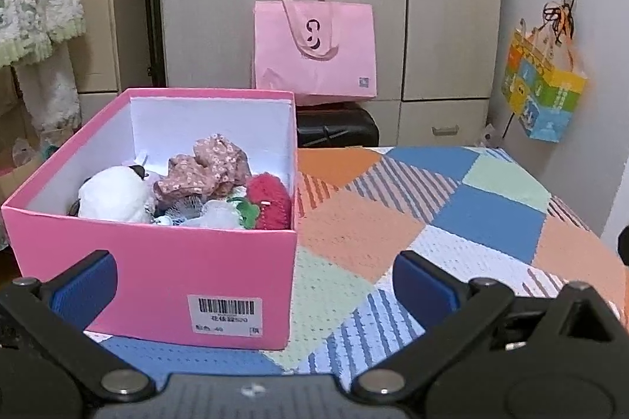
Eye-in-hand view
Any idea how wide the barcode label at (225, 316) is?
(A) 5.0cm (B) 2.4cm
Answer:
A
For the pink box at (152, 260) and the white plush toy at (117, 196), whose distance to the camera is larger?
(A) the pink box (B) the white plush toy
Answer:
B
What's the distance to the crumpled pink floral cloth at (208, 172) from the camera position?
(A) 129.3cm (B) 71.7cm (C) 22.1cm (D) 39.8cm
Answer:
D
